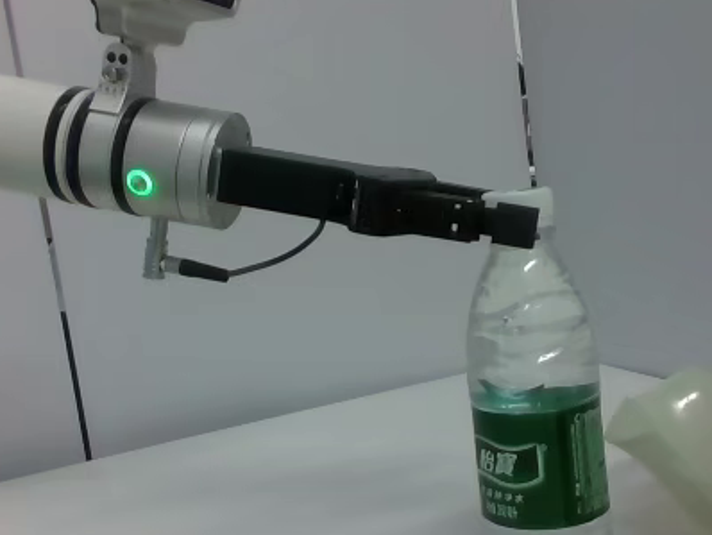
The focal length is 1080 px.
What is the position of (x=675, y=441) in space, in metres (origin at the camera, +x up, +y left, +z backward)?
(-0.092, -0.169, -0.569)

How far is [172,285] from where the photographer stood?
0.855 meters

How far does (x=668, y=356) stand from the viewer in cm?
80.8

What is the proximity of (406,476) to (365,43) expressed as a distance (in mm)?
376

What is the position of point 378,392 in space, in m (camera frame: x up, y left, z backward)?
(-0.105, -0.019, -0.905)

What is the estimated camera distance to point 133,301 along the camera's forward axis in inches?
33.34

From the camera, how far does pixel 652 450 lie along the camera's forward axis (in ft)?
1.623

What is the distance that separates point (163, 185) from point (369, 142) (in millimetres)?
412

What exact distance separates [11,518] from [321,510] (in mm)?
210

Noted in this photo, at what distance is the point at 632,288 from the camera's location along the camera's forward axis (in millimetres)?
837

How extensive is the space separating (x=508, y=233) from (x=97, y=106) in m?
0.195

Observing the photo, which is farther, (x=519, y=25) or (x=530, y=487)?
(x=519, y=25)

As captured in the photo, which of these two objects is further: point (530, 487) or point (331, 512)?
point (331, 512)

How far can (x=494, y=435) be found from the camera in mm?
477

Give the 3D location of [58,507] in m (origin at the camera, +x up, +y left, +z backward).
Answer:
(-0.155, 0.192, -0.706)

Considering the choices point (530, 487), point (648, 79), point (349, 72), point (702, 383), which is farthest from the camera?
point (349, 72)

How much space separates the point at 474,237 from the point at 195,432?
453mm

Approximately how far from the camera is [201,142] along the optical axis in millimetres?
492

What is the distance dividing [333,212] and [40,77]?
417 millimetres

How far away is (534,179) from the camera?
93.5cm

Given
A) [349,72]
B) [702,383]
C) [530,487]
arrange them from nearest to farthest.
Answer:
[530,487]
[702,383]
[349,72]

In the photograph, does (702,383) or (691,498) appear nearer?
(691,498)

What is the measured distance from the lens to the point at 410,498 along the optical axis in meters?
0.631
